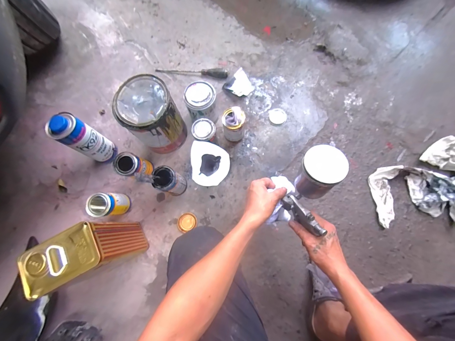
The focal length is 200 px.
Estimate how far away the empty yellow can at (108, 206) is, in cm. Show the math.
Endpoints: (85, 206), (131, 201)
Physical size ≈ 14.6 cm
Apparent size = √((131 - 85)² + (206 - 201)²) = 46 px
Distance = focal length · physical size / apparent size = 200 · 14.6 / 46 = 63.5 cm
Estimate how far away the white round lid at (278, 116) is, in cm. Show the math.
Endpoints: (268, 116), (287, 116)
Physical size ≈ 7.1 cm
Apparent size = 287 - 268 = 19 px
Distance = focal length · physical size / apparent size = 200 · 7.1 / 19 = 74.7 cm
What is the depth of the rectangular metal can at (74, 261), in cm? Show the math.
Endpoints: (19, 277), (140, 224)
Physical size ≈ 36.3 cm
Apparent size = √((140 - 19)² + (277 - 224)²) = 132 px
Distance = focal length · physical size / apparent size = 200 · 36.3 / 132 = 55.0 cm
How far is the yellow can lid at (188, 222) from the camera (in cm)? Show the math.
Endpoints: (186, 212), (186, 232)
Physical size ≈ 6.8 cm
Apparent size = 232 - 212 = 20 px
Distance = focal length · physical size / apparent size = 200 · 6.8 / 20 = 68.0 cm
